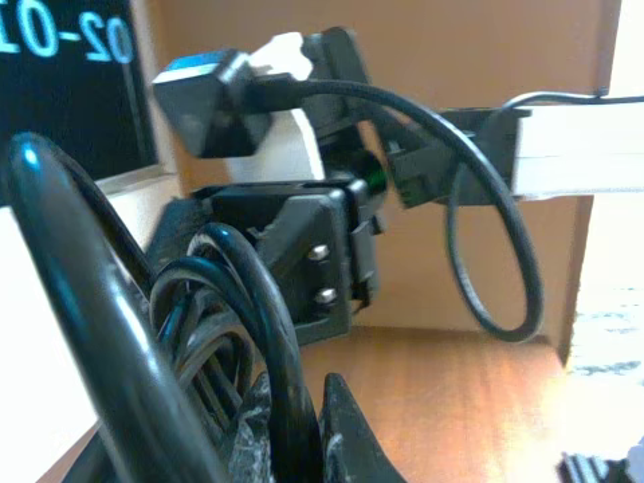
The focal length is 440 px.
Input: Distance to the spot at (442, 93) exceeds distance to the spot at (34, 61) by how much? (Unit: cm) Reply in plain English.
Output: Looks like 13.3 centimetres.
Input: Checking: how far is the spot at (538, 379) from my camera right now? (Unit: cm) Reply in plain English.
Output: 78.5 centimetres from the camera.
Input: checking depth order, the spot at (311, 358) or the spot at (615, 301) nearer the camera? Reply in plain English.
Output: The spot at (311, 358) sits closer.
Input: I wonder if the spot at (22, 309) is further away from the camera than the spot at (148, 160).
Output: No.
